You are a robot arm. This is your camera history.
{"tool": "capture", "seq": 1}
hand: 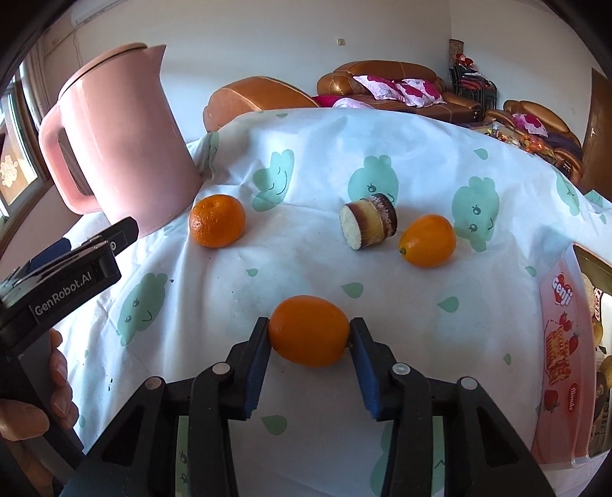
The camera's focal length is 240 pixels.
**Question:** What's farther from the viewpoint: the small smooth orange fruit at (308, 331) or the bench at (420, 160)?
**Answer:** The bench

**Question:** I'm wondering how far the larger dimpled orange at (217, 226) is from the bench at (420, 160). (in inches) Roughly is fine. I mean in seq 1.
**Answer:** About 7 inches

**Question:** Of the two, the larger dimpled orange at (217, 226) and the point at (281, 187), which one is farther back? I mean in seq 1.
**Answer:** The point at (281, 187)

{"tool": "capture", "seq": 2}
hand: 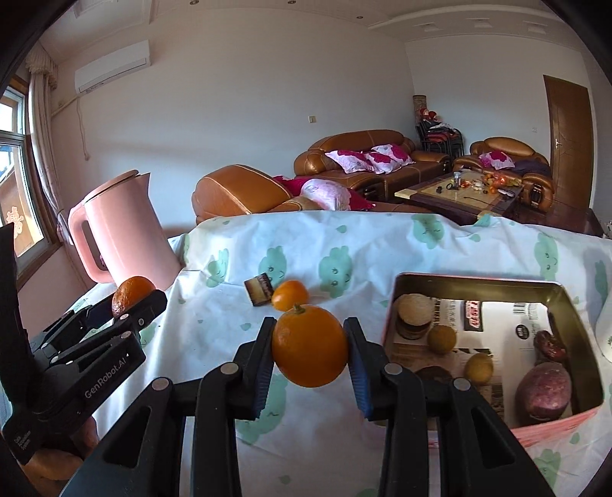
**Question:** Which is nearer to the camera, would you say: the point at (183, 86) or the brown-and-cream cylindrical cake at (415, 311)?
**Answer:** The brown-and-cream cylindrical cake at (415, 311)

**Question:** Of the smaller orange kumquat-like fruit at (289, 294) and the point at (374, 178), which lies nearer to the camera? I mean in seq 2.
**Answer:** The smaller orange kumquat-like fruit at (289, 294)

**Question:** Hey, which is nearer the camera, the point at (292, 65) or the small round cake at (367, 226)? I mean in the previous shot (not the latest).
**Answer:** The small round cake at (367, 226)

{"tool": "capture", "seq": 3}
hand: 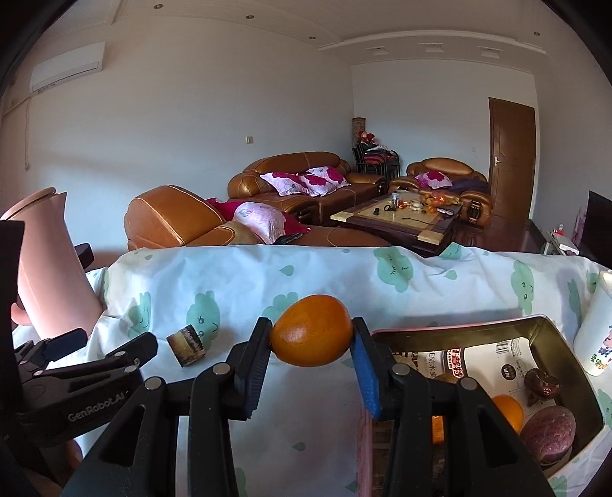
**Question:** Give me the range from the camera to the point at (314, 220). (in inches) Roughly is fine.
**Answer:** About 87 inches

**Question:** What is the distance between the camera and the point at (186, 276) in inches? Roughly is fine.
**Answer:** About 10 inches

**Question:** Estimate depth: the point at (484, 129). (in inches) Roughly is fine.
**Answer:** About 103 inches

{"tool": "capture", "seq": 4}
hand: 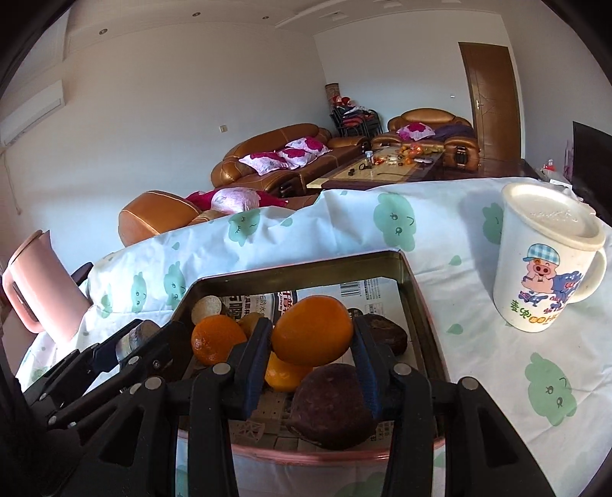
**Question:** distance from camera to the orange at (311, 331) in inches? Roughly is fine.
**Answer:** About 4 inches

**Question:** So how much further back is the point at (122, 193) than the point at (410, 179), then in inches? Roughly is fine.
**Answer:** About 14 inches

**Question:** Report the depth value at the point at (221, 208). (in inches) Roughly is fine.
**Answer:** About 50 inches

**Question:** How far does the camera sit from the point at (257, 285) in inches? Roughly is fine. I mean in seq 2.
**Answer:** About 11 inches

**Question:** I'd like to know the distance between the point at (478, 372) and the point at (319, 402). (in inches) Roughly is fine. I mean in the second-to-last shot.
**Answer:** About 6 inches

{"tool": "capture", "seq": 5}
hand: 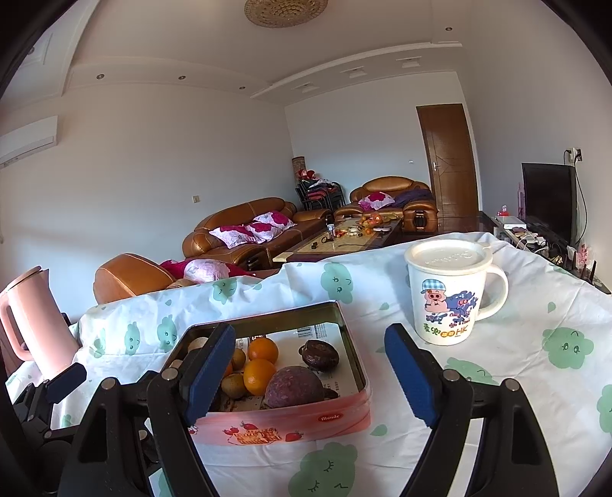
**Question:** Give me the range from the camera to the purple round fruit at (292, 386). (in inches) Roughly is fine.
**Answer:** About 6 inches

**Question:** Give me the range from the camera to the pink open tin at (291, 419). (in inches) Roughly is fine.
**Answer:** About 5 inches

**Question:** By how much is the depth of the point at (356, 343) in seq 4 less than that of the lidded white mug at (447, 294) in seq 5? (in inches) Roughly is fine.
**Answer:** 4 inches

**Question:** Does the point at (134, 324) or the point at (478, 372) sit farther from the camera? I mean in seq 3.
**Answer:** The point at (134, 324)

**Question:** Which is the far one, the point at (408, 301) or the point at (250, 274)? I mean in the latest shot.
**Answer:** The point at (250, 274)

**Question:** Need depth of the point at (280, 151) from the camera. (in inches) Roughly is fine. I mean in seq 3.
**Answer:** About 113 inches

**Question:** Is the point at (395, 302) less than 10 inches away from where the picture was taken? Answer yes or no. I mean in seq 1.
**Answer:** Yes

